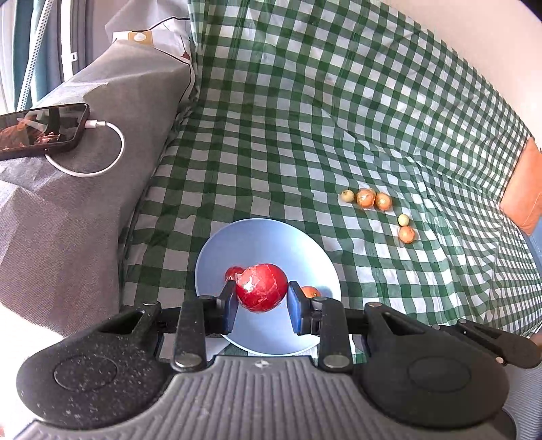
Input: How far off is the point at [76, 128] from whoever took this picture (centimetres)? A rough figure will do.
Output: 18 cm
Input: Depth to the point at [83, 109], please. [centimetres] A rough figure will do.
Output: 20 cm
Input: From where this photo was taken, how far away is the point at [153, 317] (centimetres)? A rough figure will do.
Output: 8 cm
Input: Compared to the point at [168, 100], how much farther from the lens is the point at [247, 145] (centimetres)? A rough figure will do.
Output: 13 cm
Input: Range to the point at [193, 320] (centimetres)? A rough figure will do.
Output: 8 cm
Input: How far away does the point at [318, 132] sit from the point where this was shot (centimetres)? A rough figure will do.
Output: 60 cm
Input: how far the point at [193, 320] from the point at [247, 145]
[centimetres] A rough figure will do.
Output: 47 cm
